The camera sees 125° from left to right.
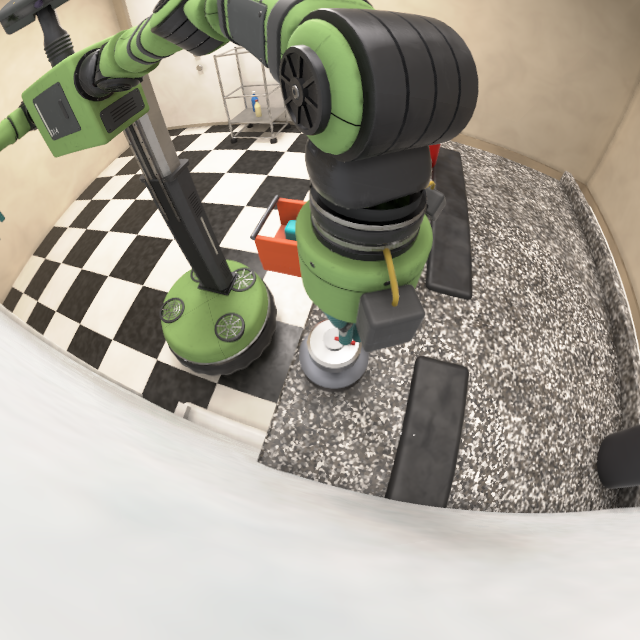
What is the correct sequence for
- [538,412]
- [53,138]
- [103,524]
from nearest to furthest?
1. [103,524]
2. [538,412]
3. [53,138]

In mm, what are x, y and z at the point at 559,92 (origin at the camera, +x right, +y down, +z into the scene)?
(2168, -2060, 1413)

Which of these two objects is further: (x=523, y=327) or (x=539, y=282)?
(x=539, y=282)

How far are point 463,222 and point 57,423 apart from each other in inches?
25.76

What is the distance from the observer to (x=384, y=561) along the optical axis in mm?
65

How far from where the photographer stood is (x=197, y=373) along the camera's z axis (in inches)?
53.01

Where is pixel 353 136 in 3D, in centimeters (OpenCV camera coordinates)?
(1.1, -6.1, 8.3)

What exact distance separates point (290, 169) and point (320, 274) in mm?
2307

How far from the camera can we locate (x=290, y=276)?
1.603 m

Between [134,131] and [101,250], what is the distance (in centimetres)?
175.4

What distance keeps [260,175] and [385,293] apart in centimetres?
231.6

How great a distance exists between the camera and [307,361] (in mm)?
389

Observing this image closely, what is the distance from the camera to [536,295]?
1.504 ft

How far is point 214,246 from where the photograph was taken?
3.518ft

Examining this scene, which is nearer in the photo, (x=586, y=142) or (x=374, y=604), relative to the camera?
(x=374, y=604)

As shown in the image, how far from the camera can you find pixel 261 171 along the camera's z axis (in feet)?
7.023

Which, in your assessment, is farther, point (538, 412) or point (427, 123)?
point (538, 412)

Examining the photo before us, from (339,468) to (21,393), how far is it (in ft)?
1.148

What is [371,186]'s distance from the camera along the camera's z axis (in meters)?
0.117

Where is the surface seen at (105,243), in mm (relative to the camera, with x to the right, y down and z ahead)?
(-1732, -618, 1864)

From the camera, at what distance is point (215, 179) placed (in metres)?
2.132

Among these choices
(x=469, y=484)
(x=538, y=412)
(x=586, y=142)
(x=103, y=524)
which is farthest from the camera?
(x=586, y=142)

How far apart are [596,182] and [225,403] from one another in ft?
12.576
